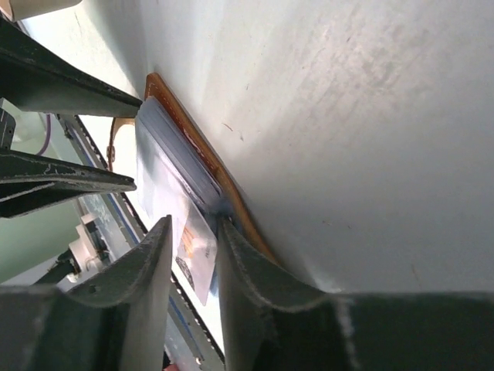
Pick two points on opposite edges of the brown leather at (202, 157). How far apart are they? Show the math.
Actual size: about 10.1 cm
Edge pixels: (146, 79), (275, 258)
Size in the image = sqrt((275 - 146)^2 + (258 - 79)^2) = 221 px
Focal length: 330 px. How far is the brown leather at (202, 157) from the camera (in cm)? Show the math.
Depth = focal length * actual size / size in the image = 330 * 10.1 / 221 = 15.1 cm
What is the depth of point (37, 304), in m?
0.032
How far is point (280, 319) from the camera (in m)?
0.043
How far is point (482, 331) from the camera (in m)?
0.030
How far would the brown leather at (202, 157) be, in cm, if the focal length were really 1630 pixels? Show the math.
Depth = focal length * actual size / size in the image = 1630 * 10.1 / 221 = 74.5 cm
